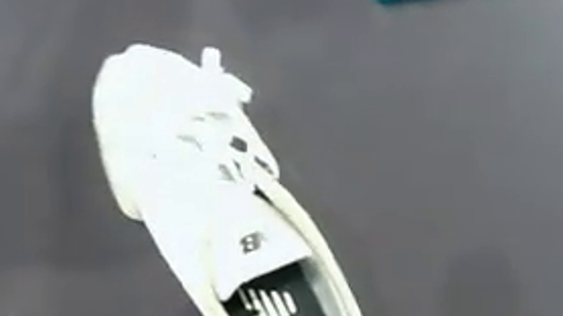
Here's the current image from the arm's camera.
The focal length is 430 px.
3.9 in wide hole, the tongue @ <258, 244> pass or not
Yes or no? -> Yes
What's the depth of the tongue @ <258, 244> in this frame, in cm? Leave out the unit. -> 20
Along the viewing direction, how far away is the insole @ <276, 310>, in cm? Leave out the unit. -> 26
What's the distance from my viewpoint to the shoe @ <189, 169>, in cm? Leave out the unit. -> 23
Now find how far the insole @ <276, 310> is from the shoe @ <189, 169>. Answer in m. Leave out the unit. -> 0.10
